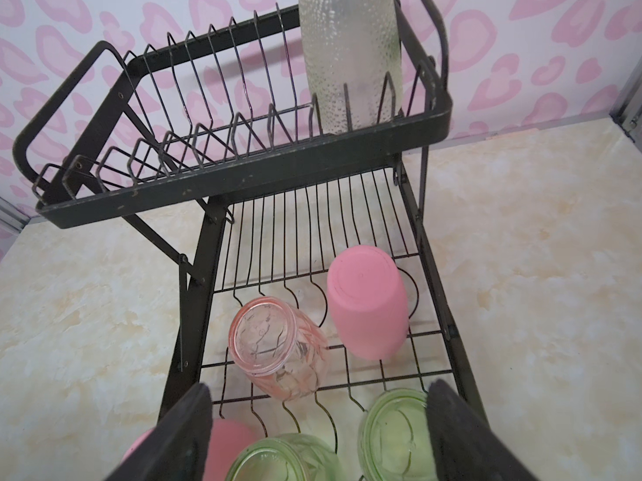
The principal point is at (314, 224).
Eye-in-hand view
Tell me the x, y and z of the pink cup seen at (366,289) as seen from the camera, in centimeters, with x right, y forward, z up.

(4.1, 23.6, -4.3)

